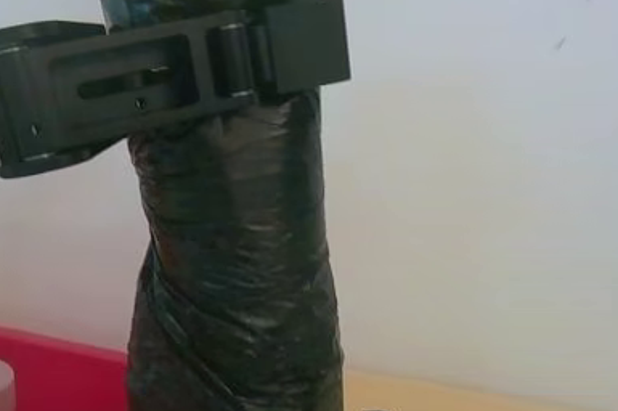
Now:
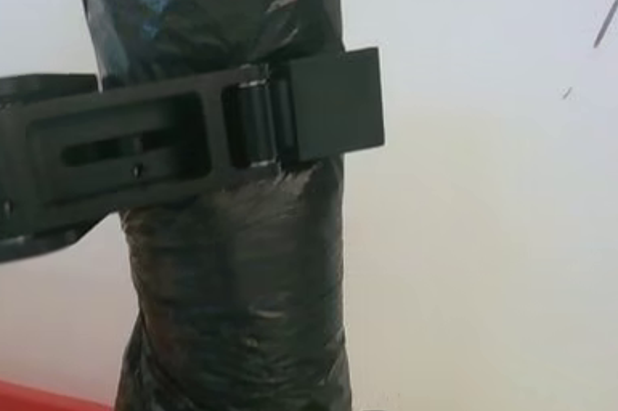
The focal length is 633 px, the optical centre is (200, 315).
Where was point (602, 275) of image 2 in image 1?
[594, 219]
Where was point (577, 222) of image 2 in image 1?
[569, 168]
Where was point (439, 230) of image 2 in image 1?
[437, 179]
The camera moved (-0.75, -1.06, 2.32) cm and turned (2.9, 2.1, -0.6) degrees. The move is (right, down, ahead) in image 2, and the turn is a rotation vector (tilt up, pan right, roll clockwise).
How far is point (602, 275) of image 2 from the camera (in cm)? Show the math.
Match in image 1: (594, 219)
Lens distortion: small
Corrected for the turn = (594, 219) rotated by (-2.9, -2.1, 0.6) degrees = (561, 257)
Disparity in x = 561 − 602 = -41 px
Pixels from centre = 561 − 200 = 361 px
Depth = (focal length × move right − pixels from centre × move ahead) / disparity = (633 × (-0.75) − 361 × 2.32) / (-41) = (-474.75 − 837.52) / (-41) = -1312.27 / (-41) = 32.0 cm
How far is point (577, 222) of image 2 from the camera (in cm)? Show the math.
Match in image 1: (569, 168)
Lens distortion: small
Corrected for the turn = (569, 168) rotated by (-2.9, -2.1, 0.6) degrees = (536, 208)
Disparity in x = 536 − 577 = -41 px
Pixels from centre = 536 − 200 = 336 px
Depth = (focal length × move right − pixels from centre × move ahead) / disparity = (633 × (-0.75) − 336 × 2.32) / (-41) = (-474.75 − 779.52) / (-41) = -1254.27 / (-41) = 30.6 cm
